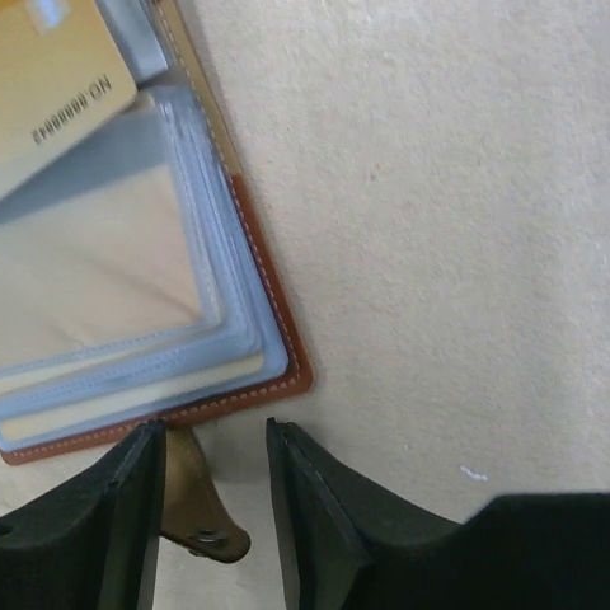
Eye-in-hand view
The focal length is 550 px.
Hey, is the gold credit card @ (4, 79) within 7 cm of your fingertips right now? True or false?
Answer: false
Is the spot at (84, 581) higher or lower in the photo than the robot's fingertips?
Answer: lower
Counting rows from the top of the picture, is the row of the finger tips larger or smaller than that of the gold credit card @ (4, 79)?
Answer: larger
